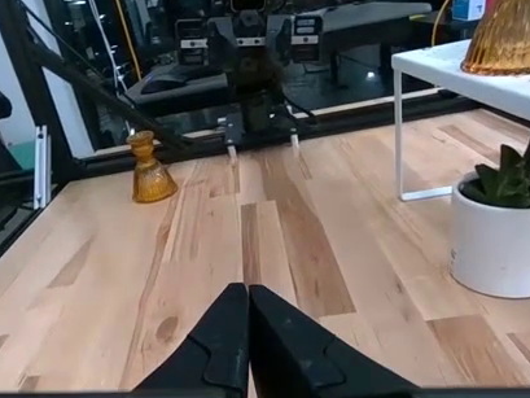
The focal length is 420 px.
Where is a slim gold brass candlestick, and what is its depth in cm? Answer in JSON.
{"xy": [154, 186], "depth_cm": 61.1}
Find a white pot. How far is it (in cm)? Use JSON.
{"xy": [508, 240], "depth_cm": 29.0}
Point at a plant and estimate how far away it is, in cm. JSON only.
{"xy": [506, 187], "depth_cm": 29.4}
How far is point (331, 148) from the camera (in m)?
0.667
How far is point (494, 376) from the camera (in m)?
0.259
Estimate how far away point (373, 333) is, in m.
0.309
